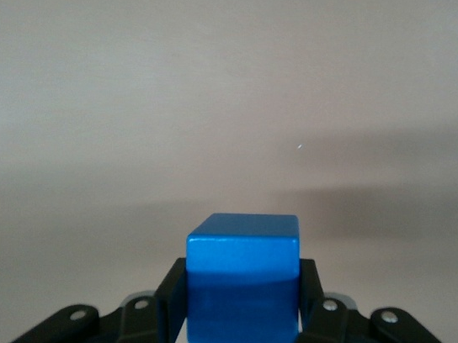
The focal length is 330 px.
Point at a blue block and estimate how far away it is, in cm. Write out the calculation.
Location: (242, 291)
Opposite edges: (187, 280), (299, 283)
Size in the image = sqrt((299 - 187)^2 + (283 - 280)^2) = 112 px
Physical size: about 4.8 cm
Depth = focal length * physical size / size in the image = 330 * 4.8 / 112 = 14.1 cm
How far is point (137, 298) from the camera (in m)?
0.12
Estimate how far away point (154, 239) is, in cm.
33.1
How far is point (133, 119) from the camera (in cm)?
31.1
